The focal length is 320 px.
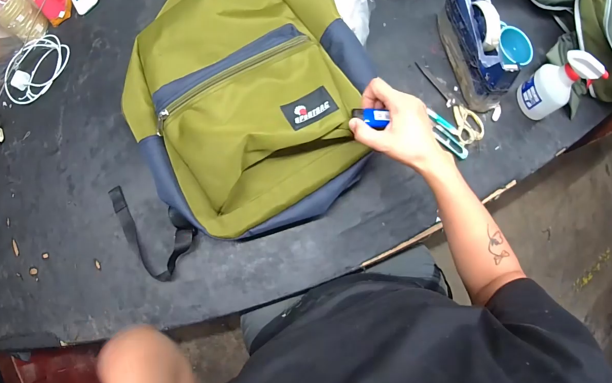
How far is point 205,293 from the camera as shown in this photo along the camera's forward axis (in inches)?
17.77

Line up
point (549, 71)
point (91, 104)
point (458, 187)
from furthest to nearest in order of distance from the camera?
point (91, 104) → point (549, 71) → point (458, 187)

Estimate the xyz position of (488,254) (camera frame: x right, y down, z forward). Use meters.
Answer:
(0.222, 0.082, 0.335)

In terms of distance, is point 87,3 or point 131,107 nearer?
point 131,107

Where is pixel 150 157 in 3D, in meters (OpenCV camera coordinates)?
(-0.228, -0.046, 0.424)

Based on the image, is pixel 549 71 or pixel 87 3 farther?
pixel 87 3

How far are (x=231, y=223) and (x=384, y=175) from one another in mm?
235

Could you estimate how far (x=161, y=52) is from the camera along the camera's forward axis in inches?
16.17

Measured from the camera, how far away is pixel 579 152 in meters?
1.324

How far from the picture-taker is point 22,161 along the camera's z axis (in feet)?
1.575

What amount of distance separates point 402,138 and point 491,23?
0.910ft

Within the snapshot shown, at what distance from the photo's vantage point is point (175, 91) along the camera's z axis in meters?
0.364

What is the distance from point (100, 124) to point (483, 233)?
642 millimetres

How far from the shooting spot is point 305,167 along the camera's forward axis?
1.347 ft

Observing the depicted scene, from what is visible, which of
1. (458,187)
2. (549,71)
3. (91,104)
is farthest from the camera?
(91,104)

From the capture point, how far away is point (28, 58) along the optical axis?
1.690ft

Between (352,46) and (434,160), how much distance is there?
0.207 metres

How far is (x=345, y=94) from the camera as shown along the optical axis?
39.3 centimetres

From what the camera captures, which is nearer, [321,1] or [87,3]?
[321,1]

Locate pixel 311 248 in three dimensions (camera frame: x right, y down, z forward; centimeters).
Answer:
(0.8, 8.4, 46.4)

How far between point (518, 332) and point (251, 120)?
1.139 ft

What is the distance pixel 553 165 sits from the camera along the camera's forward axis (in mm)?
1299

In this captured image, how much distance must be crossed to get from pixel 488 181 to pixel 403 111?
0.820 ft
